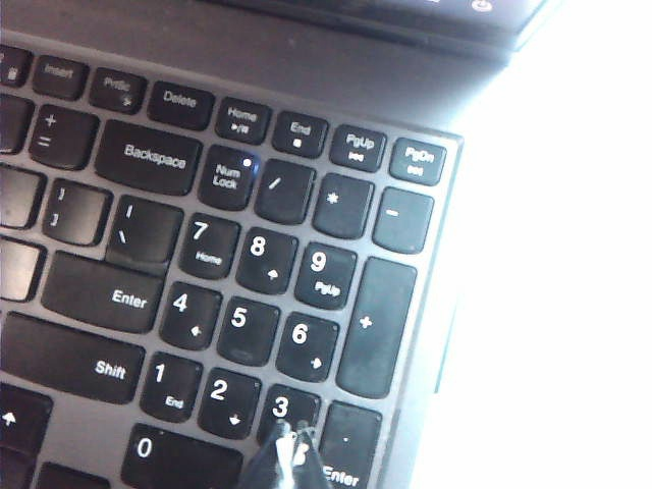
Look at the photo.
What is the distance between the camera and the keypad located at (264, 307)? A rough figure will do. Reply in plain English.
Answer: It's 12 cm away.
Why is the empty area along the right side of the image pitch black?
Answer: The empty area along the right side is not black; it is bright white.
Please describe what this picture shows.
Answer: The picture shows a tilted, close-up view of the right side of a laptop keyboard with black keys and a number pad, with the tip of a gripper at the bottom edge.
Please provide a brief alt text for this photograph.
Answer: Laptop keyboard with numeric keypad
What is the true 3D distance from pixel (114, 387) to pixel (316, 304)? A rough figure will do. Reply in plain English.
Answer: Around 6 cm.
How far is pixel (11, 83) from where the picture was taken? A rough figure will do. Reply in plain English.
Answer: Roughly 13 cm.
